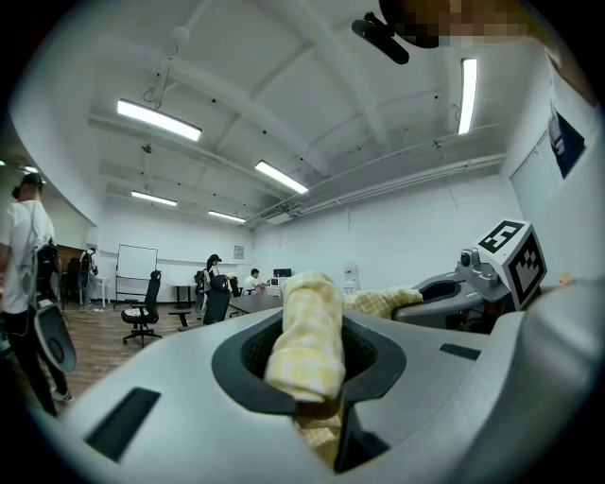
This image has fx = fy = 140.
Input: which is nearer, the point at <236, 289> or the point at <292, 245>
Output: point at <236, 289>
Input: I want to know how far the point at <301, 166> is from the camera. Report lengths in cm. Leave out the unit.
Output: 371
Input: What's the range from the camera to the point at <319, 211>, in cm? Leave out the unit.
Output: 462
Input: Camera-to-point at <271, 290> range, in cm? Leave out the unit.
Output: 378
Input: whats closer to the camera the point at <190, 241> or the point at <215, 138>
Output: point at <215, 138>
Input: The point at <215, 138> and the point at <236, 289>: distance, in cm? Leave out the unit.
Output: 373
